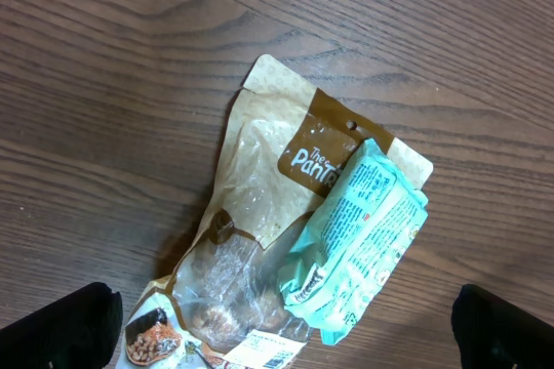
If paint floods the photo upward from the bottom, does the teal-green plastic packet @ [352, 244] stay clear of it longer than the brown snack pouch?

no

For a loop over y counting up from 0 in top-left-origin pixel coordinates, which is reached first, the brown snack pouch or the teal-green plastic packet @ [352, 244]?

the brown snack pouch

